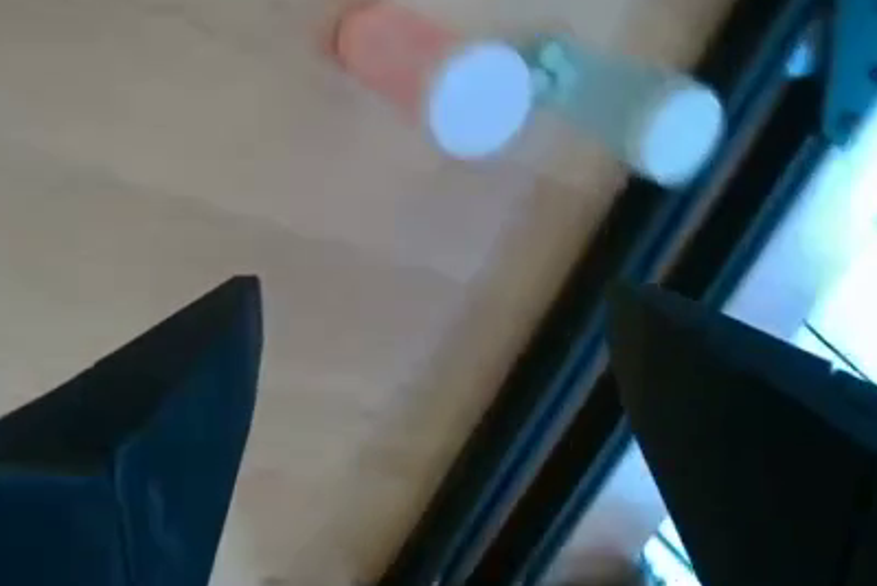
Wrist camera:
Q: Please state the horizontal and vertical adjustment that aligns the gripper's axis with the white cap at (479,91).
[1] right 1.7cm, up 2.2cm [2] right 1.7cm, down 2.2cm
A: 1
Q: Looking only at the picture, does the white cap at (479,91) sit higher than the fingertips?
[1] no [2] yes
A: 2
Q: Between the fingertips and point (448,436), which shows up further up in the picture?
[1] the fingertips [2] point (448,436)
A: 1
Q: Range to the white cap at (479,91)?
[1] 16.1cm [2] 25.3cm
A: 1
